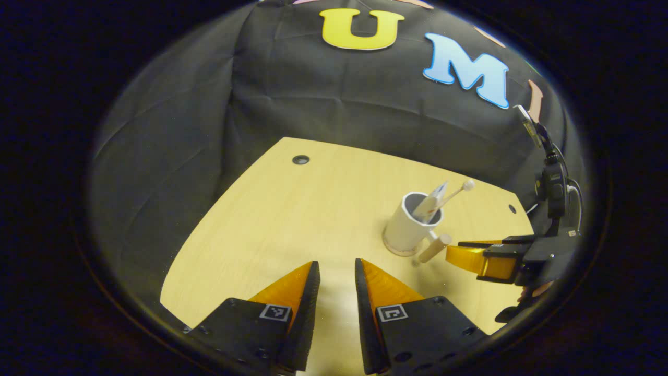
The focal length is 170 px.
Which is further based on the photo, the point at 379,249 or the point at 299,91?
the point at 299,91

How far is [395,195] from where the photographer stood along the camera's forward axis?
0.44 meters

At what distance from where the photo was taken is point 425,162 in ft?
2.24

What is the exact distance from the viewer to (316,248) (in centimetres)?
32.8

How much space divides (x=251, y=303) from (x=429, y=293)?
0.33 metres

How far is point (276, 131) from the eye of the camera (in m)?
0.77

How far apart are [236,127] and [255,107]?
0.22 metres

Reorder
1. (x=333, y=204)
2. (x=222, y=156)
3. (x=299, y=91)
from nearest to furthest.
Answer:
(x=333, y=204) → (x=299, y=91) → (x=222, y=156)

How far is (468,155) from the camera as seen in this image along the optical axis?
0.56 metres

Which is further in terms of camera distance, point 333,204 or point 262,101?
point 262,101

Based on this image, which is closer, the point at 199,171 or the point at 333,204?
the point at 333,204

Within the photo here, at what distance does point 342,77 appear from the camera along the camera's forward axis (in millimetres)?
509

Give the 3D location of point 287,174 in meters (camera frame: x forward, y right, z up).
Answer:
(0.502, -0.149, 0.060)

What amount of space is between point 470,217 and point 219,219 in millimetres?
743

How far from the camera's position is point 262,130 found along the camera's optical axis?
78.1 cm

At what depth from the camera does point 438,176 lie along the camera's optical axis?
1.735 feet

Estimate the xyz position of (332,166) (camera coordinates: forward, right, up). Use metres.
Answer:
(0.538, -0.010, 0.092)

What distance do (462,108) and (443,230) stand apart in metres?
0.56

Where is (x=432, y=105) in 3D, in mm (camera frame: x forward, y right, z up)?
(499, 385, 384)

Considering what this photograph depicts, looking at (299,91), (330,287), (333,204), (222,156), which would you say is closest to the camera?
(330,287)

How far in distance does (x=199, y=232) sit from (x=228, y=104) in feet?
2.61

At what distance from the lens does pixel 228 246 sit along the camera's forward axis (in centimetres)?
30.0

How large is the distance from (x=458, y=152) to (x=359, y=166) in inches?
18.96
